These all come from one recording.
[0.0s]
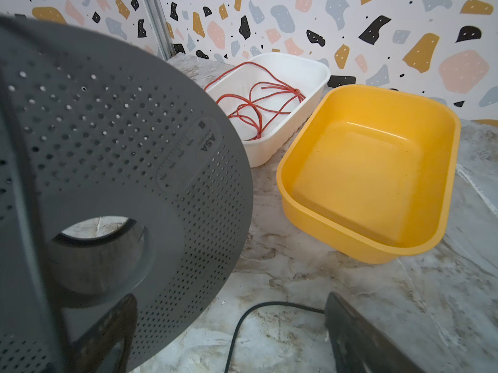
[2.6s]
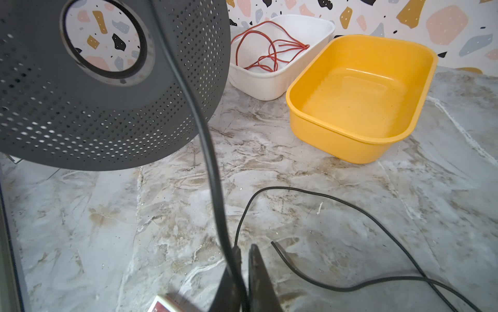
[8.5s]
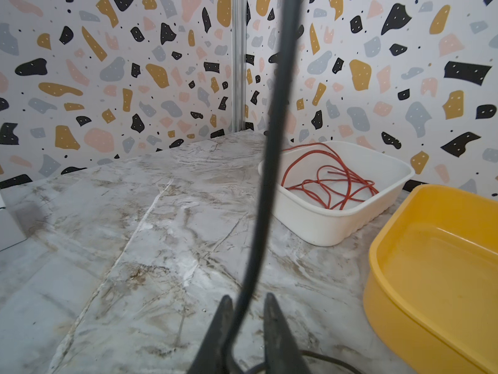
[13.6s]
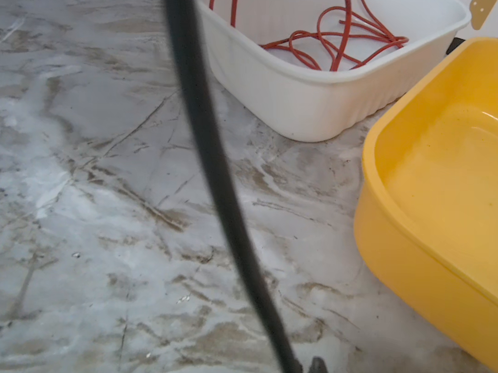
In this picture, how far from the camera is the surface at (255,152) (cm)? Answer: Roughly 23.7 cm
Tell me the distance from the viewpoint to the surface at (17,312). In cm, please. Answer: Roughly 16.8 cm
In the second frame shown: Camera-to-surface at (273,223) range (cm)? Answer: Roughly 22.7 cm
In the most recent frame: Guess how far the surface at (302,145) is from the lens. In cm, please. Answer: Roughly 24.2 cm
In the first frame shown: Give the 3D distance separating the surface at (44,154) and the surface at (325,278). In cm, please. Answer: Roughly 26.2 cm
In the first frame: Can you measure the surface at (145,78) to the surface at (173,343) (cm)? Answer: Roughly 24.1 cm
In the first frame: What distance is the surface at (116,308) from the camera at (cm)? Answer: Roughly 7.8 cm
